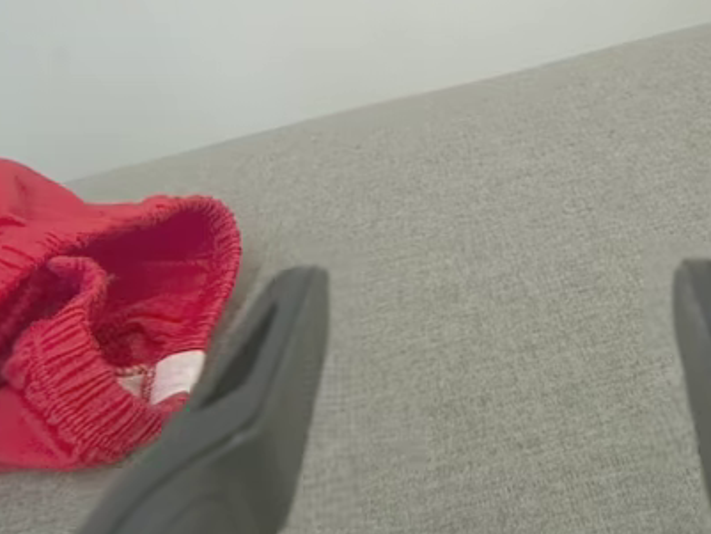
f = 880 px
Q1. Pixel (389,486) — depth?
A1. 23.2 centimetres

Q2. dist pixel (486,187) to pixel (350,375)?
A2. 11.3 centimetres

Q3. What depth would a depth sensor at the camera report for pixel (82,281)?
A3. 27.9 centimetres

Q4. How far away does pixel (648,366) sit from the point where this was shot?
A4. 23.8 centimetres

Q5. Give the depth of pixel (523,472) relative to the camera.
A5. 22.2 centimetres

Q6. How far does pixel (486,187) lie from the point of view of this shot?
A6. 34.6 centimetres

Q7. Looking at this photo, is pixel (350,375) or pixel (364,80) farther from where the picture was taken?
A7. pixel (364,80)

